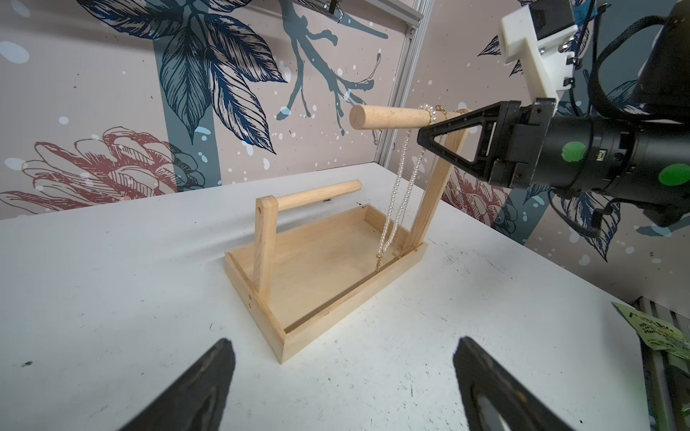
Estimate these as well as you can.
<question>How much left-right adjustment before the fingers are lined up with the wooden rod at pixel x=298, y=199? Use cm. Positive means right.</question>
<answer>-4.8</answer>
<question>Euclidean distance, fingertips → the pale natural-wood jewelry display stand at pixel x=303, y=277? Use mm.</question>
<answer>280</answer>
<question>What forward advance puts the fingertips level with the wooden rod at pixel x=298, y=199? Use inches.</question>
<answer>6.8</answer>
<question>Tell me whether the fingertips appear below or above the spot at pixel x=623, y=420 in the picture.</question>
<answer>above</answer>
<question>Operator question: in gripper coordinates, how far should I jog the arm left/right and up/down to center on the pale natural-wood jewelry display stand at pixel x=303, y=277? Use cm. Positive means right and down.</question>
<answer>-6.0, 16.1</answer>
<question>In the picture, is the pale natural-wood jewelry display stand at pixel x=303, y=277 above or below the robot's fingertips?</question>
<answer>above</answer>
